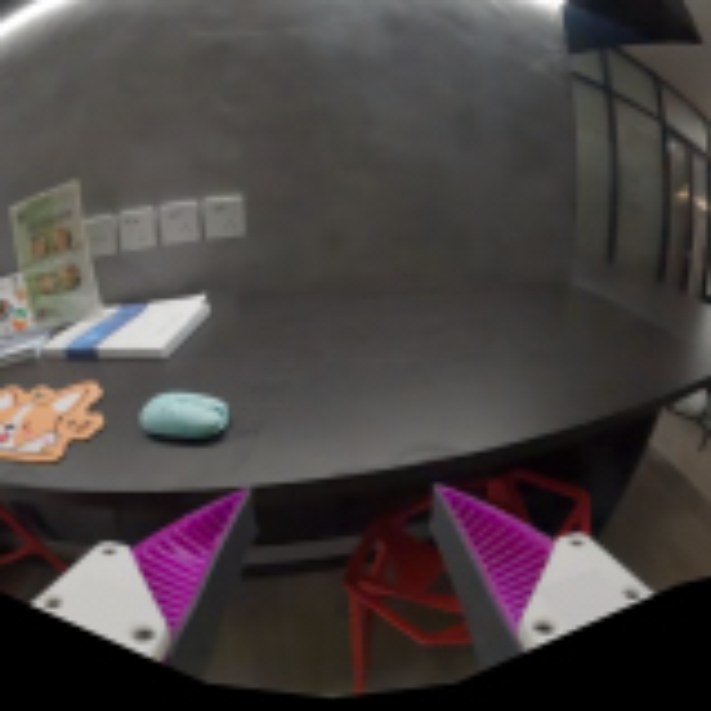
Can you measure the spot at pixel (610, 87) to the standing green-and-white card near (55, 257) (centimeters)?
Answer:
373.9 centimeters.
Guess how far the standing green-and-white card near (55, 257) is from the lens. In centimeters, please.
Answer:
65.4 centimeters.
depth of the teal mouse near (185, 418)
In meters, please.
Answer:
0.385 meters.
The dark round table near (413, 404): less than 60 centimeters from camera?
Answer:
Yes.
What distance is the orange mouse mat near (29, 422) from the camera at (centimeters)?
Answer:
38.2 centimeters.
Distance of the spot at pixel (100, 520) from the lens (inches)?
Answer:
45.0 inches.
